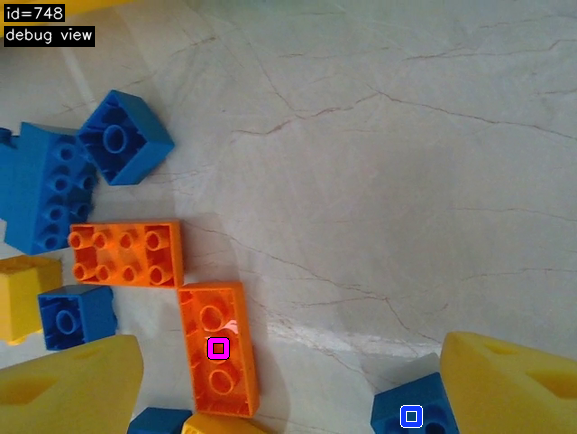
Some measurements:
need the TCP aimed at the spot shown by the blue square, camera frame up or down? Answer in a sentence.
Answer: I'd say down.
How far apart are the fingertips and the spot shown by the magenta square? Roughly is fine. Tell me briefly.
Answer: approx 0.09 m
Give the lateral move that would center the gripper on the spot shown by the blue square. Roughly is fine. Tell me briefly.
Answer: 0.05 m right or so.
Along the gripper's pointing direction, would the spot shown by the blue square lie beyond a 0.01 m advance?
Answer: yes
